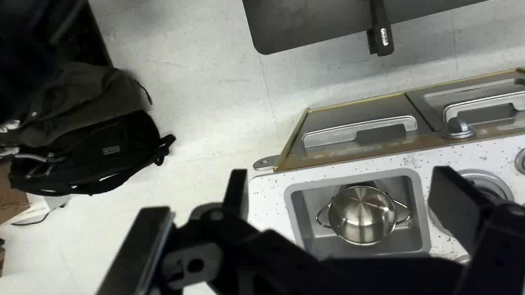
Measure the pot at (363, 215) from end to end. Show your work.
Actual size: about 13.2 cm
Edge pixels: (333, 196), (390, 233)
Size in the image = sqrt((390 - 333)^2 + (233 - 196)^2) = 68 px
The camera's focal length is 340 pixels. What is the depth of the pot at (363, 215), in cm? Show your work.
Depth = focal length * actual size / size in the image = 340 * 13.2 / 68 = 66.0 cm
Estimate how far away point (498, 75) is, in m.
1.02
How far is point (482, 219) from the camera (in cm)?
12.3
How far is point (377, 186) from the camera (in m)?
0.69
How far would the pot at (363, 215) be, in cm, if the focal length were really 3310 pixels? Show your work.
Depth = focal length * actual size / size in the image = 3310 * 13.2 / 68 = 642.5 cm
